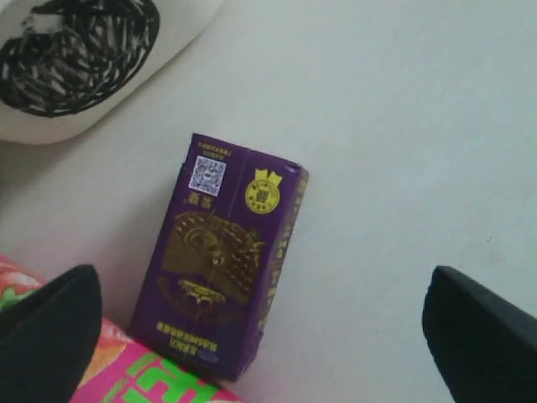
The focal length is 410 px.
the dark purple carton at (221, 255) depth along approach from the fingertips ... 4 cm
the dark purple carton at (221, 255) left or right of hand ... left
